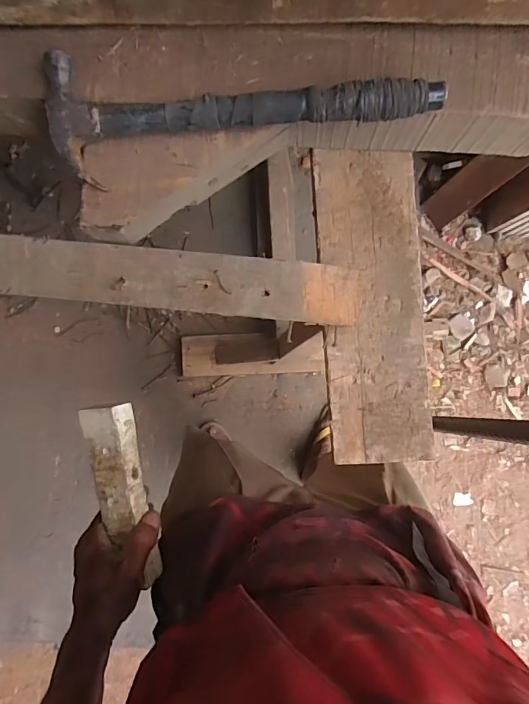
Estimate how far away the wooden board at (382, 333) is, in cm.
47.4
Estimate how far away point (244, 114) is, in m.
0.363
